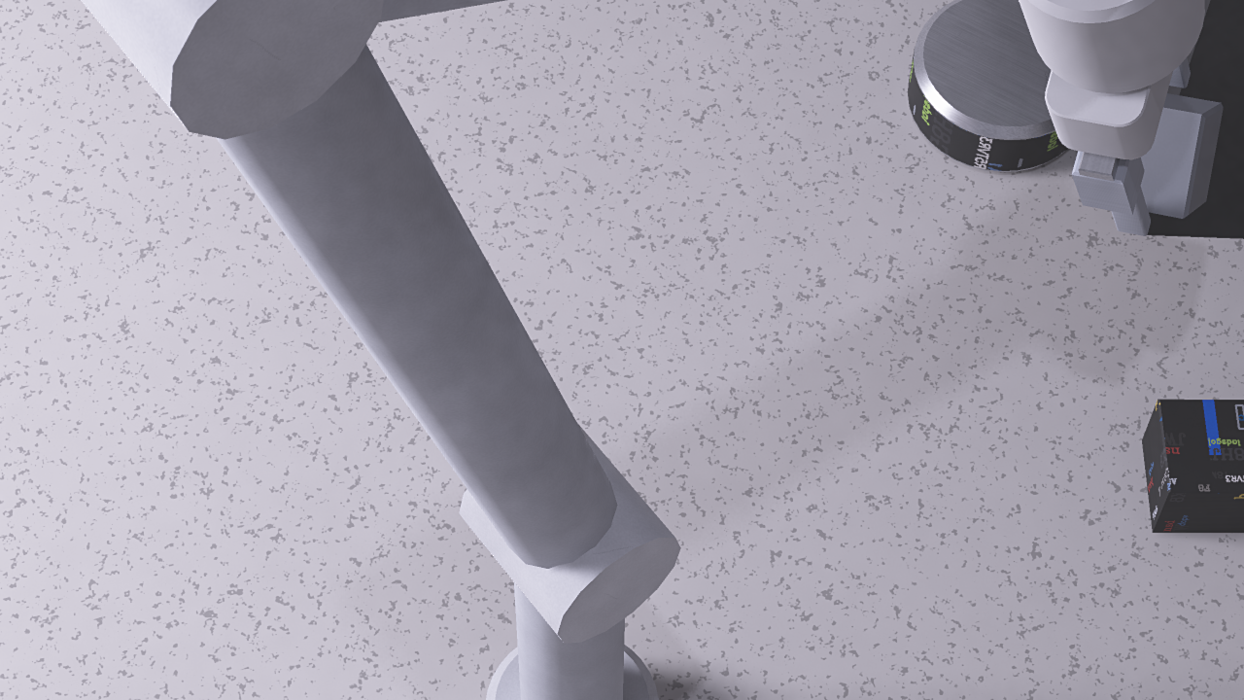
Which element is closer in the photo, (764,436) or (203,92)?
(203,92)

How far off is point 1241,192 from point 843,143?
0.607 feet

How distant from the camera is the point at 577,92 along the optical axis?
1248mm

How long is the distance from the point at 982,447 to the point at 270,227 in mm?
339

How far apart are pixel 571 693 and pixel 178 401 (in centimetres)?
26.8

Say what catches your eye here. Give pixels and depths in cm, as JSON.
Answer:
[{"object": "can", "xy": [983, 87], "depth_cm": 120.8}]

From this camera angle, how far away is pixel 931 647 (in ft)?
3.625

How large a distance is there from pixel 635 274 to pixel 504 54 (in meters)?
0.138

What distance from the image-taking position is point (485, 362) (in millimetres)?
732

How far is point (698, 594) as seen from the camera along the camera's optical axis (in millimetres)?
1116

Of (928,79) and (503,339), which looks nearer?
(503,339)

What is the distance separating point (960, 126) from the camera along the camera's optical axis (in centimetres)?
120.3

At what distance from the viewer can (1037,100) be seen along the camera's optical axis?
1.205 meters

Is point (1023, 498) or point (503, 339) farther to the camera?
point (1023, 498)

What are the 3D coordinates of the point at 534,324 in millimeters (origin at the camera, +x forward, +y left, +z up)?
(1183, 40, 12)

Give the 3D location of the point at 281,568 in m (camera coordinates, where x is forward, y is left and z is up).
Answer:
(1.120, 0.145, -0.093)

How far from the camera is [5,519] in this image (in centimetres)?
113.1

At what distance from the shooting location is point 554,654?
0.963m
